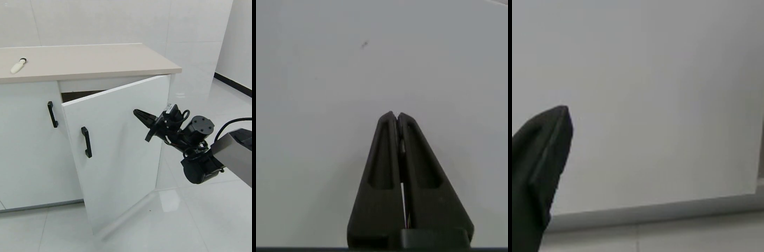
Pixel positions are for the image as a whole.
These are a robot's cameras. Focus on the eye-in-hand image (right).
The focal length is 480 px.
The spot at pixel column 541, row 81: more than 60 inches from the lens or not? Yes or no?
No

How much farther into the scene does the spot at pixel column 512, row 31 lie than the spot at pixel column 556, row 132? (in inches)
Roughly 18.7 inches

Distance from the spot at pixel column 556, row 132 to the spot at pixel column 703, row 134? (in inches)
Roughly 23.2 inches

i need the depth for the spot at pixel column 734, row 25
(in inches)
Roughly 23.5 inches

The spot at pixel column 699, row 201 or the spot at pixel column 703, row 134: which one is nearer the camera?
The spot at pixel column 703, row 134

